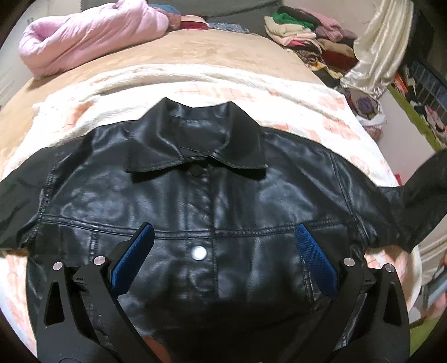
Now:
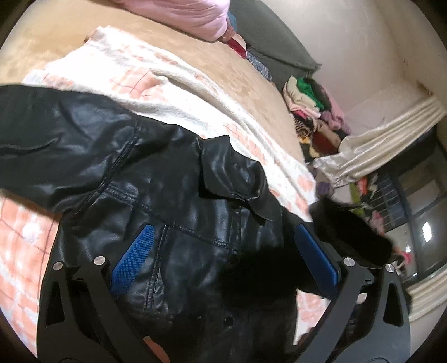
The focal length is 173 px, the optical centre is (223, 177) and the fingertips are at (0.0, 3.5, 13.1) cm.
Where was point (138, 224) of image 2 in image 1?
[68, 240]
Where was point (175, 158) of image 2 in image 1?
[101, 157]
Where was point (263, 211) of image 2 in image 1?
[252, 158]
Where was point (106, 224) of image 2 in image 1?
[49, 247]
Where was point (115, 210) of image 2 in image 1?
[52, 234]
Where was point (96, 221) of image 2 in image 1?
[43, 248]
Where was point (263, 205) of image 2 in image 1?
[250, 149]
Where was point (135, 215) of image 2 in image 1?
[65, 232]
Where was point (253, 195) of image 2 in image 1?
[222, 144]
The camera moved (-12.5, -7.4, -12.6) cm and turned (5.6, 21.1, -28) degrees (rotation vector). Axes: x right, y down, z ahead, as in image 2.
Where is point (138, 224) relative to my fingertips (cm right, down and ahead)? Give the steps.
In image 1: (68, 240)
Lens distortion: too large to triangulate
Depth by eye ≈ 17.4 cm
Right of the camera ≈ -9.7 cm
Down from the camera ≈ 5.2 cm
From the fingertips = (right, down, depth) − fingertips = (-9.7, 5.2, 17.4) − (0.0, 3.5, 13.1) = (-9.7, 1.7, 4.3) cm
Between the fingers? no
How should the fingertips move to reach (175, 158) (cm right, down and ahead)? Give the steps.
In image 1: (101, 157)
Lens distortion: too large to triangulate
Depth by eye ≈ 25.5 cm
Right of the camera ≈ -7.3 cm
Down from the camera ≈ -3.0 cm
From the fingertips = (right, down, depth) − fingertips = (-7.3, -3.0, 25.5) − (0.0, 3.5, 13.1) = (-7.3, -6.5, 12.4) cm
Between the fingers? no
